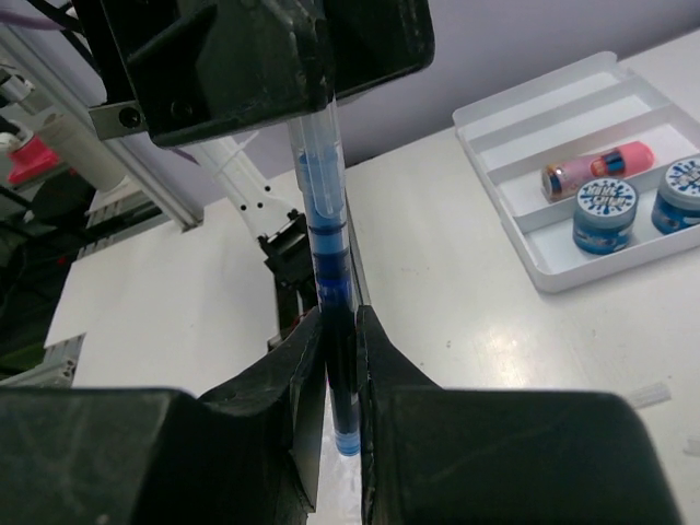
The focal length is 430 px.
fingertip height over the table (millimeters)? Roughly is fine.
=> 363
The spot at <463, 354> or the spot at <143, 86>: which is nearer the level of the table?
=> spot at <463, 354>
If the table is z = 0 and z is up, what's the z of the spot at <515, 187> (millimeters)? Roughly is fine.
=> 0
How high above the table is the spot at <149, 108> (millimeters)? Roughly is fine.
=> 439
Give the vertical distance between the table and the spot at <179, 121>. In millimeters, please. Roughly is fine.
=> 434
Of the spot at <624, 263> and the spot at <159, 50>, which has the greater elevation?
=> spot at <159, 50>
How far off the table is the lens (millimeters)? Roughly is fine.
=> 483
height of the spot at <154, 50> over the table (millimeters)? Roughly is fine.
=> 450
